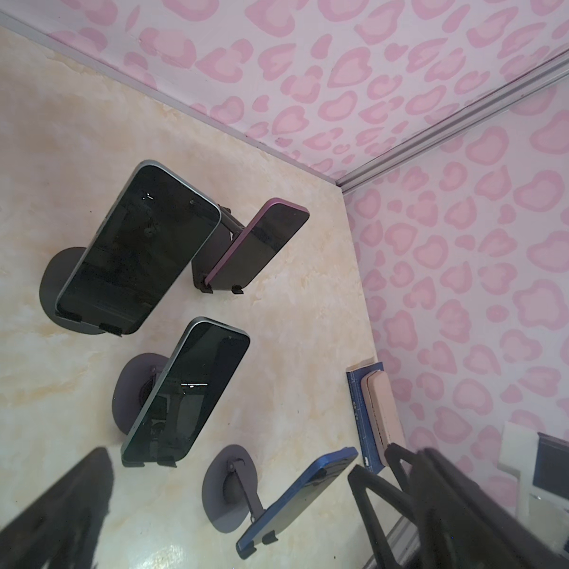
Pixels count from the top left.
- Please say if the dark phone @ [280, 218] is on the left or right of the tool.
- Right
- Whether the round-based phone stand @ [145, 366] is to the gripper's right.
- Nope
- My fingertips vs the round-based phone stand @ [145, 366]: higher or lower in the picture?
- Lower
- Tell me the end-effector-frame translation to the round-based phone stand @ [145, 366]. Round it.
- 12 centimeters left, 14 centimeters down and 22 centimeters forward
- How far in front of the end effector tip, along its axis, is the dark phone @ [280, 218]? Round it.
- ~29 centimeters
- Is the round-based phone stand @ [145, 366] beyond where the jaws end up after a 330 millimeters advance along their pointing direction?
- Nope
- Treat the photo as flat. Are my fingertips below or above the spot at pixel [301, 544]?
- Above
